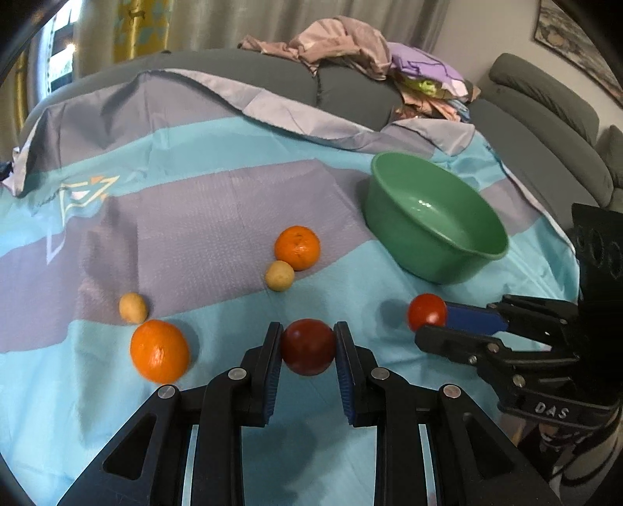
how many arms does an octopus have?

An octopus has eight arms.

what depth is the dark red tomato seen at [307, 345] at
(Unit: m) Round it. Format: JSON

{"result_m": 0.10}

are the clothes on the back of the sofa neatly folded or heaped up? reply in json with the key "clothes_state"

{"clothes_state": "heaped up"}

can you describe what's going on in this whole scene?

Two black robot grippers are working over a blue and grey striped sheet with a green bowl and some small round fruits on it. One gripper is lined up with a dark red tomato, and the other is by a brighter red one. Behind them there's a dark grey sofa with a pile of clothes on top.

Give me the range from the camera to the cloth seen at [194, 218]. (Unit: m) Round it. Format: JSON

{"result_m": 0.24}

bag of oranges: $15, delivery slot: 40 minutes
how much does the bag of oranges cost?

$15

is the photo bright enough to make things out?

Yes, the lighting is good enough to see the objects clearly.

